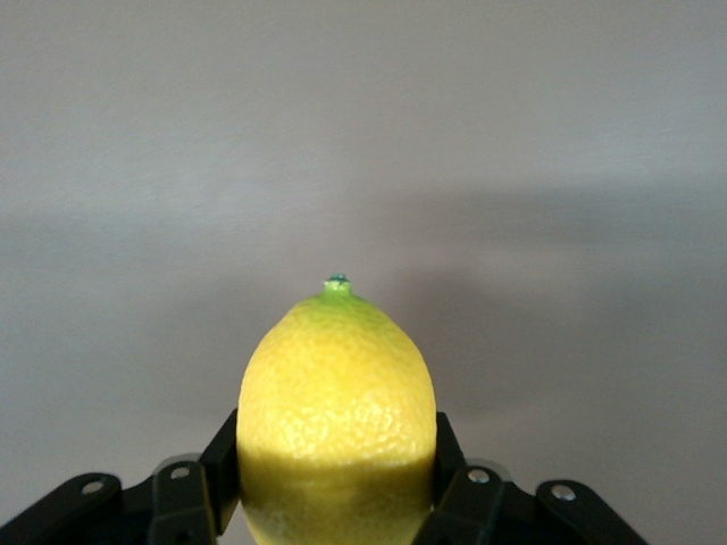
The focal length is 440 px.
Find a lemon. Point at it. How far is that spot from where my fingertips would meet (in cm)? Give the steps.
Where the fingertips would meet: pixel (339, 443), depth ~ 16.4 cm
Lemon: pixel (336, 414), depth ~ 11.3 cm
Ahead = object depth - fingertip depth = 11.3 - 16.4 = -5.1 cm
Right of the fingertips ~ 0.3 cm
Down from the fingertips ~ -2.7 cm
Total distance = sqrt(ahead**2 + right**2 + down**2) = sqrt((-5.1)**2 + 0.3**2 + (-2.7)**2) = 5.8 cm
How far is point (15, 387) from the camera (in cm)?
26.4
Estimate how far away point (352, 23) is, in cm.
22.6
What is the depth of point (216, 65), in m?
0.231
